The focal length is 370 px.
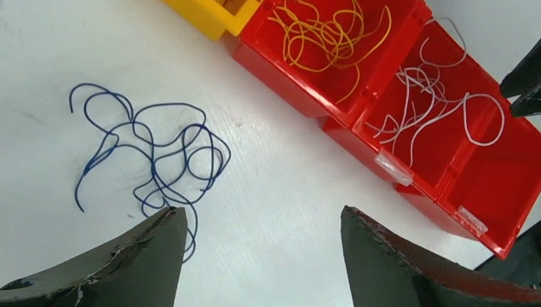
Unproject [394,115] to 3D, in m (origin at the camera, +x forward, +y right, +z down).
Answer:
(0.427, 0.143, -0.043)

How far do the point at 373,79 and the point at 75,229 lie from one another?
29.6 cm

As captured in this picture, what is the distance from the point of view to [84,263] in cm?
8.5

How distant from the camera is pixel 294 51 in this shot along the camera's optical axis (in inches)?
14.94

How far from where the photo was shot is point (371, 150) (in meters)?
0.336

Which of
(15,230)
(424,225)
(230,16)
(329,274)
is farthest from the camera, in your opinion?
(424,225)

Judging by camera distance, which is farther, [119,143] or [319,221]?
[319,221]

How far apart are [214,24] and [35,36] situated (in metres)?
0.151

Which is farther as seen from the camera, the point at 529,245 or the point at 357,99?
the point at 529,245

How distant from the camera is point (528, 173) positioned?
42.4cm

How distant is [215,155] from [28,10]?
0.654ft

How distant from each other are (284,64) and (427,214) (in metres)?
0.271

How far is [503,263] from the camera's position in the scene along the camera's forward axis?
508mm

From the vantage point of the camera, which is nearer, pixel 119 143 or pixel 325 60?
pixel 119 143

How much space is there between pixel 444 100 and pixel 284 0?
21.5 cm

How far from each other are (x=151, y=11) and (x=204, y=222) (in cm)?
20.3

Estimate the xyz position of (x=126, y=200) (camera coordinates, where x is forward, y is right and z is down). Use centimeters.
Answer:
(33.8, -13.3, 4.4)

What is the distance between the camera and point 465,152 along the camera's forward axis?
1.201 feet

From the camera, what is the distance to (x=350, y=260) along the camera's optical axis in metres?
0.129

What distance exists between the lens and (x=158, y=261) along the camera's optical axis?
0.364ft

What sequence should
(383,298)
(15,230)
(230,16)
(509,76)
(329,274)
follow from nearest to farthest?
(383,298) < (230,16) < (15,230) < (509,76) < (329,274)

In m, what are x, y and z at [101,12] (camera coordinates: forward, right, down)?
(0.326, -0.148, -0.124)

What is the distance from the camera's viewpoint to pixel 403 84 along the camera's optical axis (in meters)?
0.430
